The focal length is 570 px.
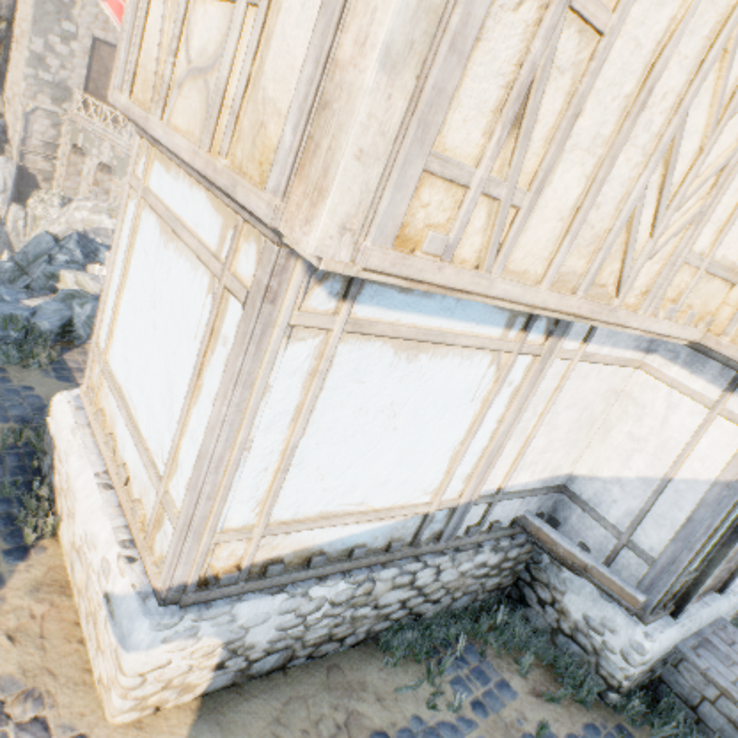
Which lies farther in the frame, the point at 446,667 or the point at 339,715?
the point at 446,667

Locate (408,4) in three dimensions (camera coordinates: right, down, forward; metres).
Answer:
(0.16, -1.48, 2.34)

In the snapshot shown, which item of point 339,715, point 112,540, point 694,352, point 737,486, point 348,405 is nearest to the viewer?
point 348,405

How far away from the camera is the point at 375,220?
8.93ft

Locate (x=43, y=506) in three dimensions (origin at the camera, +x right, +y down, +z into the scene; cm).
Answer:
(-336, 142, 572)

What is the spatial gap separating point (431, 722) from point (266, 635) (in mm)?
1924

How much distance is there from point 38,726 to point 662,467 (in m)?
6.31

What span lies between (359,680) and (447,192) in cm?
474

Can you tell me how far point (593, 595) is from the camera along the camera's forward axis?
6.67 metres

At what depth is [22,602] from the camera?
4854 mm

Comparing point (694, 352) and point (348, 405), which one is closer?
point (348, 405)

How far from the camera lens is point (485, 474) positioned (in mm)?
5880

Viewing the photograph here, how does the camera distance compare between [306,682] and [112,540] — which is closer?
[112,540]

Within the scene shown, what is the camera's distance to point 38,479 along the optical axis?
6.20 metres

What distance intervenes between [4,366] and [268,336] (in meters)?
6.30

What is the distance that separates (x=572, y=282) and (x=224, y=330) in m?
2.38

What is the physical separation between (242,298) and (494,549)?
15.3 feet

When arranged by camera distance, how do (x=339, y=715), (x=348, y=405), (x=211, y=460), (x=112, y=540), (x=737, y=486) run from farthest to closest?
1. (x=737, y=486)
2. (x=339, y=715)
3. (x=112, y=540)
4. (x=348, y=405)
5. (x=211, y=460)

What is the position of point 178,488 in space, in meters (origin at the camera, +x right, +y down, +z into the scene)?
(-1.42, 0.89, 4.14)

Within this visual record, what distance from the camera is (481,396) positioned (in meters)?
5.15

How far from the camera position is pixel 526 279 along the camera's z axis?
3.65 meters

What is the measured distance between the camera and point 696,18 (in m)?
3.29

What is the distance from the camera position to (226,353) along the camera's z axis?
3684 mm
